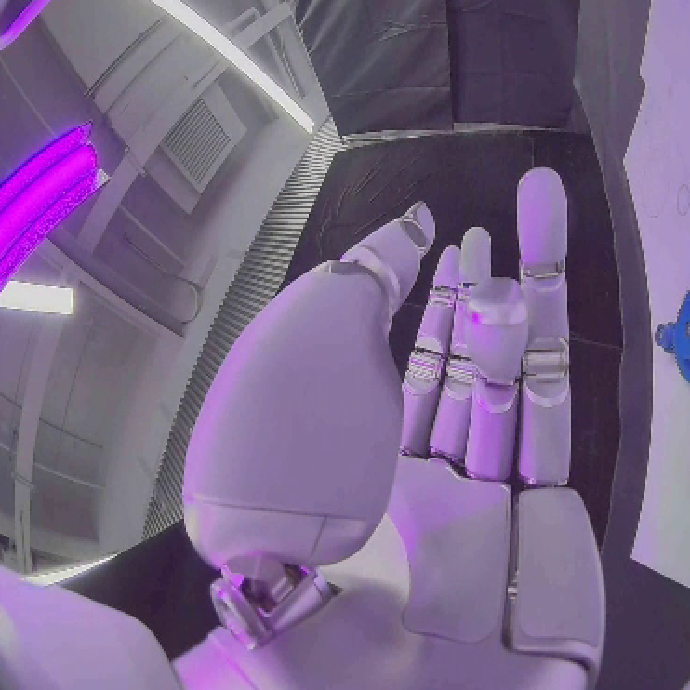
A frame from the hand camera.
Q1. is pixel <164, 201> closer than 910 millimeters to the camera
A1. No

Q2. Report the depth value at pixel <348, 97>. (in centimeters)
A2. 100.4 centimeters

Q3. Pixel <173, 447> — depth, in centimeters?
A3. 130.6 centimeters

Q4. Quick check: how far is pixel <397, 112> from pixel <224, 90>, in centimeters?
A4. 132.1 centimeters

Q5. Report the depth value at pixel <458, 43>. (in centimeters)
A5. 61.0 centimeters

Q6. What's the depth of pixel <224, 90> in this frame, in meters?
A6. 1.336 meters

